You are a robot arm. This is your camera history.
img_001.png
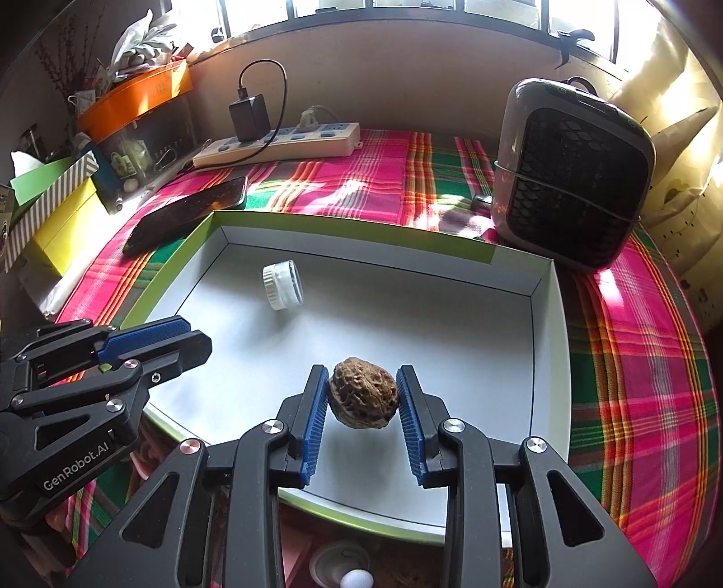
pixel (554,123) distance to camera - 10.8 centimeters
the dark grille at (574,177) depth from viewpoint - 12.2 centimeters
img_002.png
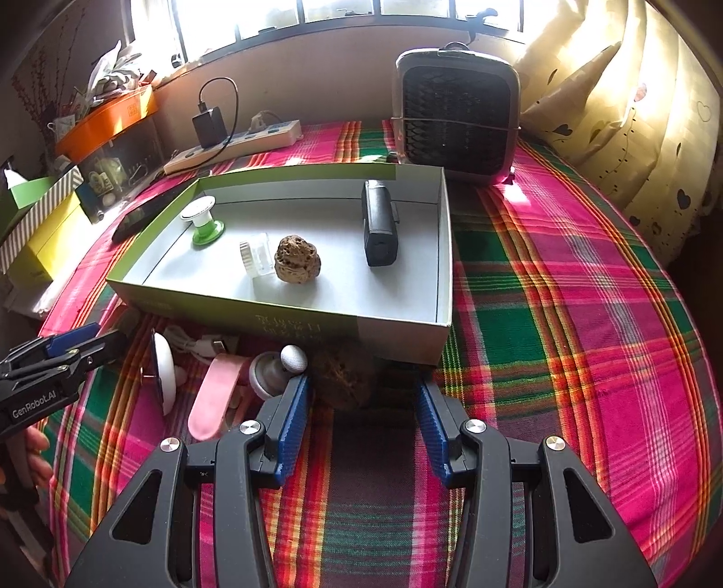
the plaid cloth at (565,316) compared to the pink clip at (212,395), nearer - the pink clip
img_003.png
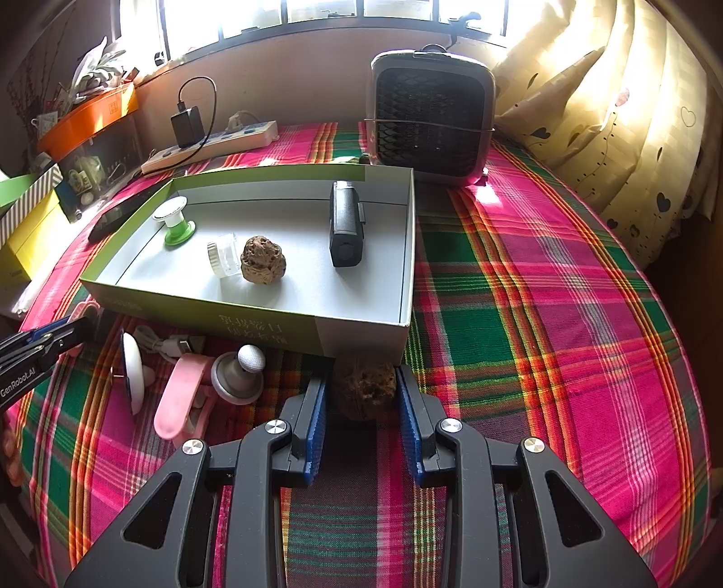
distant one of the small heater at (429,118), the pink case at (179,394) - the small heater
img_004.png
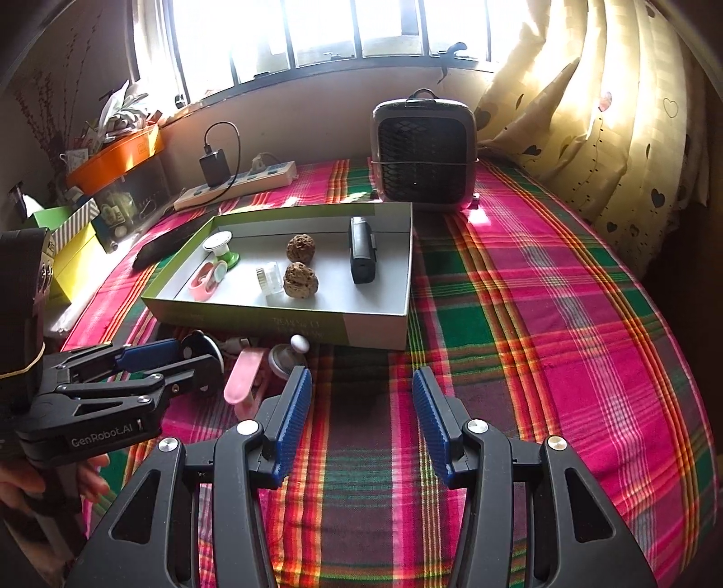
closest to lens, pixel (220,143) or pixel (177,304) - pixel (177,304)
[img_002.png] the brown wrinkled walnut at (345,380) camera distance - 11.0 centimeters
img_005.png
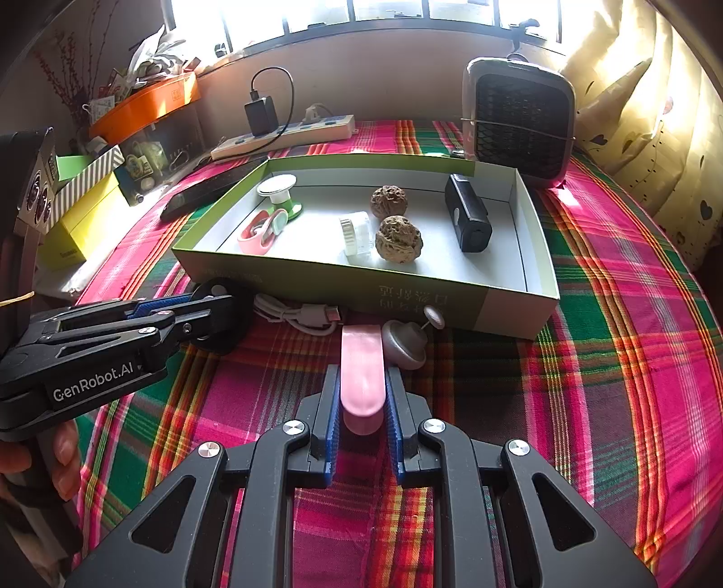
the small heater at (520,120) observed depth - 18.5 centimeters
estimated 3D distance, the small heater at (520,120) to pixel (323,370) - 26.8 centimeters
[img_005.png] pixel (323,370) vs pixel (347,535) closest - pixel (347,535)
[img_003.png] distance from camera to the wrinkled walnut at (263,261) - 14.9 centimeters
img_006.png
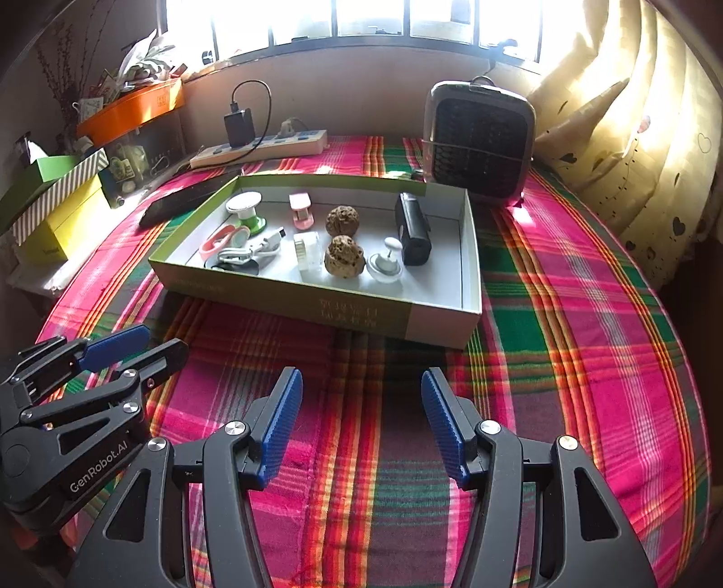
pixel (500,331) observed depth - 16.7 centimeters
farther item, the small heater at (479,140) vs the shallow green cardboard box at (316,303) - the small heater
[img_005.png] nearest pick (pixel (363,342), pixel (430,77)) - pixel (363,342)
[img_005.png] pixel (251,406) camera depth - 12.7 centimeters
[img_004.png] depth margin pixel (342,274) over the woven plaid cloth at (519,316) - 5.4 centimeters
